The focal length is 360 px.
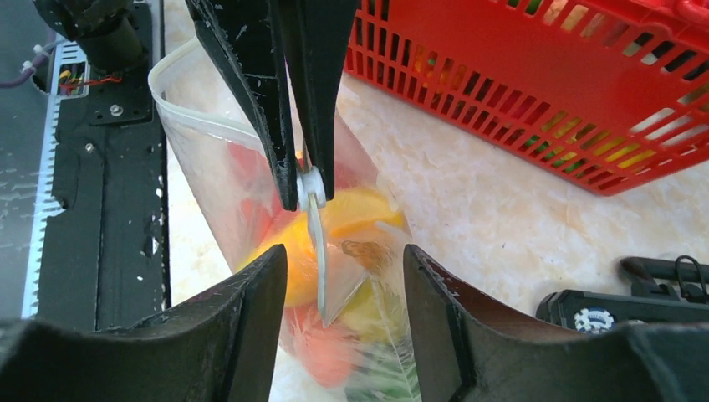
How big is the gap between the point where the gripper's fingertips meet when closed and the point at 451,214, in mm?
295

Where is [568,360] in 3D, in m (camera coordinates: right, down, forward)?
(0.026, 0.019, 0.043)

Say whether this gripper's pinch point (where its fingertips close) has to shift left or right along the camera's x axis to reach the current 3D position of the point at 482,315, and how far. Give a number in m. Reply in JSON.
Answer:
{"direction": "right", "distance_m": 0.033}

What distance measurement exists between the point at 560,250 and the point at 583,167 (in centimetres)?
9.8

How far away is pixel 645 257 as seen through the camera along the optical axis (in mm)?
417

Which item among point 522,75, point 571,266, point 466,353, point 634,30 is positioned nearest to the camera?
point 466,353

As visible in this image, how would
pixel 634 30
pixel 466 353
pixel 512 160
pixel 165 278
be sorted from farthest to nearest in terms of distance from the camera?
1. pixel 512 160
2. pixel 165 278
3. pixel 634 30
4. pixel 466 353

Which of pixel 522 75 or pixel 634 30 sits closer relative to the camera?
pixel 634 30

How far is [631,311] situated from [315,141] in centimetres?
37.3

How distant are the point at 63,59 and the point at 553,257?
65.3cm

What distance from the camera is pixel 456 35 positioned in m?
0.338

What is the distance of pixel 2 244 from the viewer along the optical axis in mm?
362

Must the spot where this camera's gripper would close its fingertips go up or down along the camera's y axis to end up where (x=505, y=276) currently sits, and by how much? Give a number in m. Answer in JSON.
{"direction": "down", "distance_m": 0.060}

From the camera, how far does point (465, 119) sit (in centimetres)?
44.3

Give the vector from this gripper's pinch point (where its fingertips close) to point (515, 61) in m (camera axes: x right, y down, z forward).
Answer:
(0.151, -0.151, 0.181)

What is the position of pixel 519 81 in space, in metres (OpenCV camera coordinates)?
(0.159, -0.117, 0.347)

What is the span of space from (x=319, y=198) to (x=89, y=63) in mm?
485

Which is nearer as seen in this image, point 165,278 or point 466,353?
point 466,353

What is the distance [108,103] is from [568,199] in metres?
0.571

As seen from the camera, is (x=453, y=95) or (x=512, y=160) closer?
(x=453, y=95)

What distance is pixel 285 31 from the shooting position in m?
0.099

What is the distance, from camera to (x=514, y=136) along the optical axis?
1.398ft

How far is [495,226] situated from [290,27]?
376 millimetres

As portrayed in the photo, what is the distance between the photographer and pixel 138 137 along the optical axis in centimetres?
42.6

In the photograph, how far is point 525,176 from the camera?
17.64 inches

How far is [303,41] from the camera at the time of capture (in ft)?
0.318

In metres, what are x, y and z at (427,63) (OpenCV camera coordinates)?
(0.079, -0.151, 0.389)
